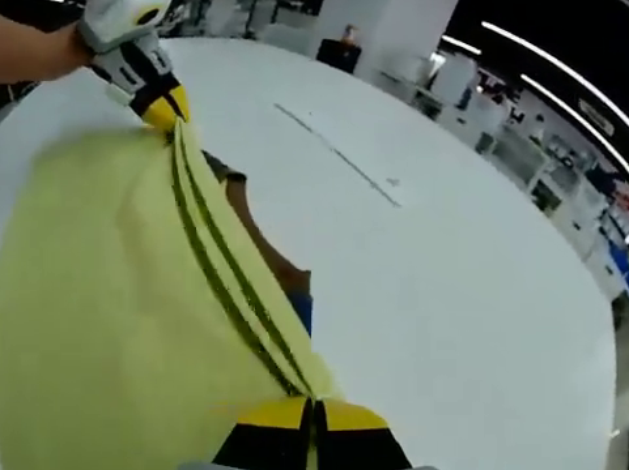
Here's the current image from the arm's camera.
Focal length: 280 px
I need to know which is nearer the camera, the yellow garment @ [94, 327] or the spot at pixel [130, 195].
The yellow garment @ [94, 327] is the nearer one.
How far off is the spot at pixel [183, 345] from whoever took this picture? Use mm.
I'd say 111 mm.
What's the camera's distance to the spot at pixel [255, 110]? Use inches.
I'd estimate 14.9 in.
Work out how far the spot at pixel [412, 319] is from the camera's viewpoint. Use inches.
Estimated at 6.9 in.
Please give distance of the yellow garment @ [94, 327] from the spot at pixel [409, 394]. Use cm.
About 17.2 cm, straight-line.
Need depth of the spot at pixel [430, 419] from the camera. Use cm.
Approximately 12.1 cm.
